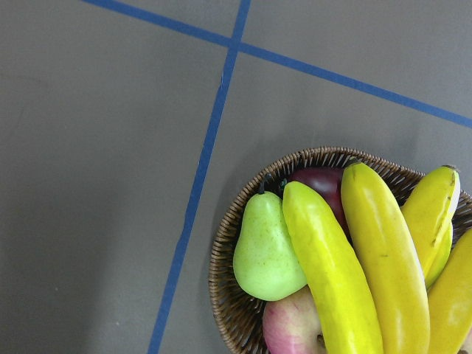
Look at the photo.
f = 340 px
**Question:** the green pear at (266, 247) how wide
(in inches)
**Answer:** 2.1 inches

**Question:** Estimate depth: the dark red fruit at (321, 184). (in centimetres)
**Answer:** 29.7 centimetres

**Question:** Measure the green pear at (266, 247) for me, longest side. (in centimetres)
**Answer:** 8.4 centimetres

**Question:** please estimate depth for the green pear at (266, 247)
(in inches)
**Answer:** 10.9 inches

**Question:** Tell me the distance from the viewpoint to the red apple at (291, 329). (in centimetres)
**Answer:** 27.5 centimetres

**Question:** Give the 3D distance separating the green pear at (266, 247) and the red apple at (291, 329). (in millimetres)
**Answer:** 69 millimetres

